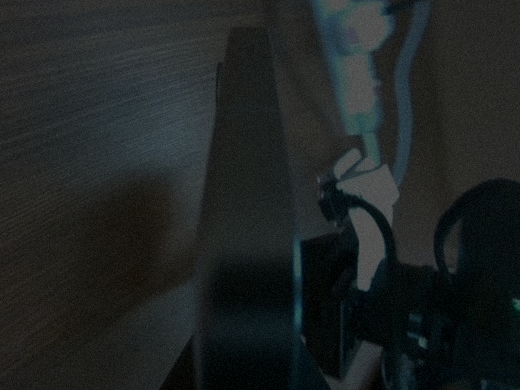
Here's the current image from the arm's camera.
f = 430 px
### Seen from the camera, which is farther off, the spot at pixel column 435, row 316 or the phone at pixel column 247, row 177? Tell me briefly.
The spot at pixel column 435, row 316, I'd say.

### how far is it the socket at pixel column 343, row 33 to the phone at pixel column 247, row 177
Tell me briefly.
Just about 425 millimetres.

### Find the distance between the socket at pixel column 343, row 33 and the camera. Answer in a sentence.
Its depth is about 446 millimetres.

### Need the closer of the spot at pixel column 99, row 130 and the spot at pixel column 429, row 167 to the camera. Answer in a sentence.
Pretty sure it's the spot at pixel column 99, row 130.

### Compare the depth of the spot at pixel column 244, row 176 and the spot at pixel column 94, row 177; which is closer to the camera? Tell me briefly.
The spot at pixel column 244, row 176, it seems.

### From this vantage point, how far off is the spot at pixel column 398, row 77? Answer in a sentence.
It's roughly 662 millimetres from the lens.

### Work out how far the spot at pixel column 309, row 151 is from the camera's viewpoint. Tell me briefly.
Roughly 452 millimetres.

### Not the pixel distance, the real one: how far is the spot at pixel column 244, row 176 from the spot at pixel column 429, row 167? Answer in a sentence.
I'd say 802 millimetres.

